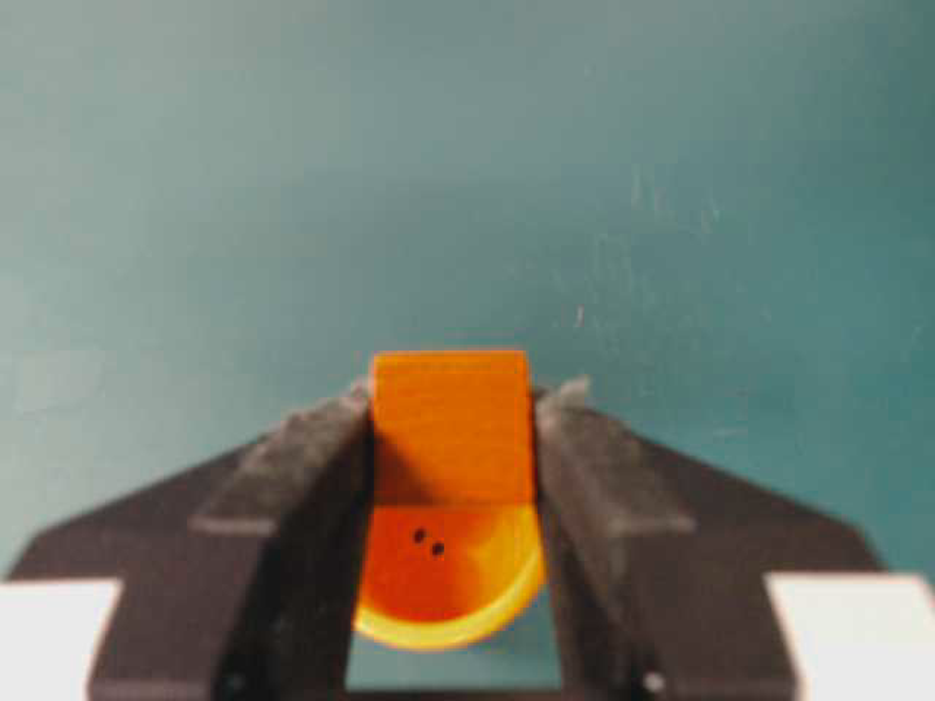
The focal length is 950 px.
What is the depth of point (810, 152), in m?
0.288
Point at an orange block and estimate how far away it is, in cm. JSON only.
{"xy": [449, 428], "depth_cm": 13.9}
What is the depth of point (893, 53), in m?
0.298
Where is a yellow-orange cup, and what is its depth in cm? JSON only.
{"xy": [446, 580], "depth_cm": 22.9}
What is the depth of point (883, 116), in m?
0.292
